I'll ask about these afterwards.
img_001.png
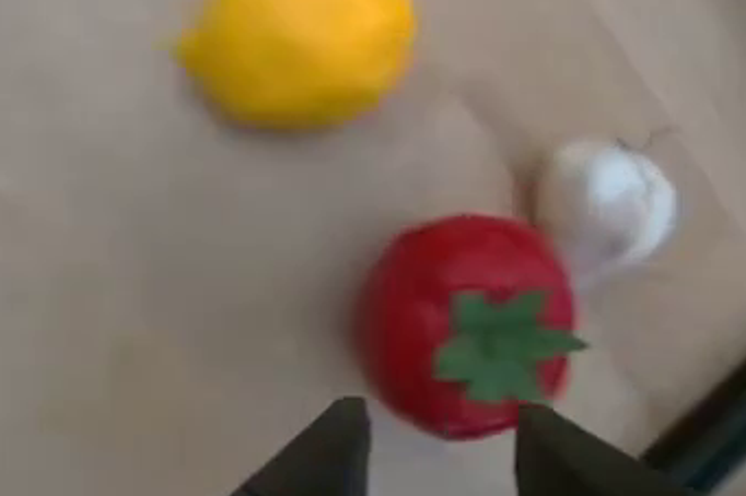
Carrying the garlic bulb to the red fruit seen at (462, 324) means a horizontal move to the left in the frame.
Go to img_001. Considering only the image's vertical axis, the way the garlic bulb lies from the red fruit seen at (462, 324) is up.
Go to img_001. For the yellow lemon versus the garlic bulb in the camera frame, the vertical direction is up.
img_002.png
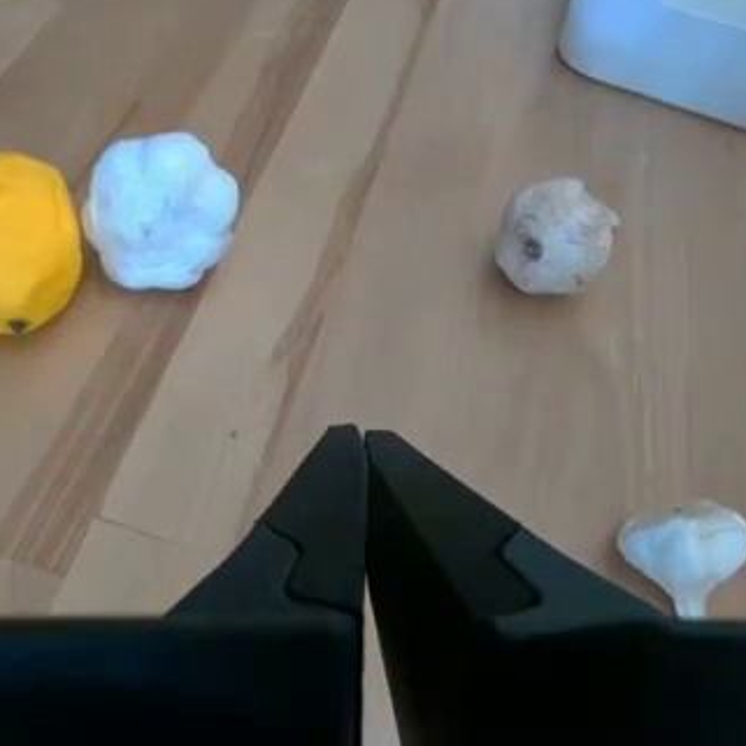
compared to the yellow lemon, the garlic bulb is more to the right in this shot.
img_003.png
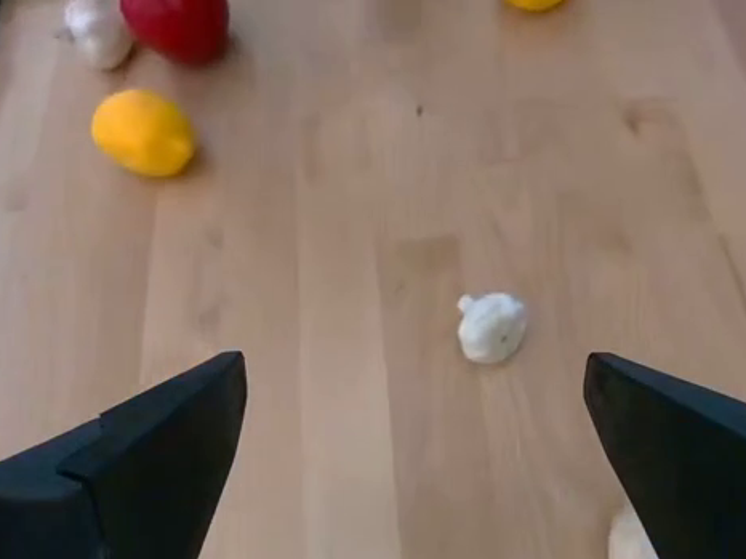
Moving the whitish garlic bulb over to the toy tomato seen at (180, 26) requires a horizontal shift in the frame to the left.
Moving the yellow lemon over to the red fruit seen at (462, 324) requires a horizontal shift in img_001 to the right.
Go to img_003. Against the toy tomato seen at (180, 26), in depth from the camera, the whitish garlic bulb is closer.
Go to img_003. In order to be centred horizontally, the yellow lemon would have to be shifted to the right.
